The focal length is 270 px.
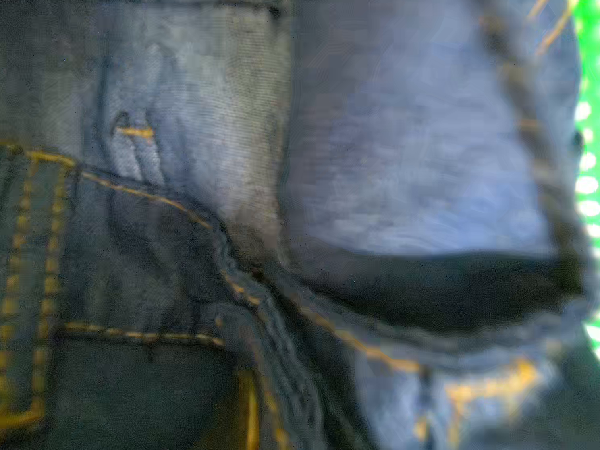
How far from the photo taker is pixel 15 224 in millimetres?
82

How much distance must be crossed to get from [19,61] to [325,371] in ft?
0.431

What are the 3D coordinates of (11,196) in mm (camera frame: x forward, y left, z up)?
(82, 92, 9)

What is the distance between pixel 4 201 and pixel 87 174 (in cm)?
2.3

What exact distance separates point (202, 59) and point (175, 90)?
0.013m

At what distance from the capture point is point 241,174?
94 millimetres

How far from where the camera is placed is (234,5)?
0.251 feet

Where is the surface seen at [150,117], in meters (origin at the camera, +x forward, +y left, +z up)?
(0.087, 0.050, 0.034)

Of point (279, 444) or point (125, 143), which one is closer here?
point (279, 444)

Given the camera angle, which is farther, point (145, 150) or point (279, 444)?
point (145, 150)

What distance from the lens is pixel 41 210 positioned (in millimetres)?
86

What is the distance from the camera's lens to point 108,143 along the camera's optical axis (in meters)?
0.089

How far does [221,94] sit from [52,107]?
5.6 centimetres

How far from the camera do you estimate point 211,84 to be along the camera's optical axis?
0.274ft

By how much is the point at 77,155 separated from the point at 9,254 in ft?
0.115

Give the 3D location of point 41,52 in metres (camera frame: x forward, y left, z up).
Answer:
(0.081, 0.082, 0.051)

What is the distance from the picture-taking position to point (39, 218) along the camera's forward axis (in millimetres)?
85

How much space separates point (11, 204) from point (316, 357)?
10.6 cm

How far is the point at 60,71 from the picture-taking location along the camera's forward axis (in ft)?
0.270

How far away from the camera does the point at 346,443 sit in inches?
2.60
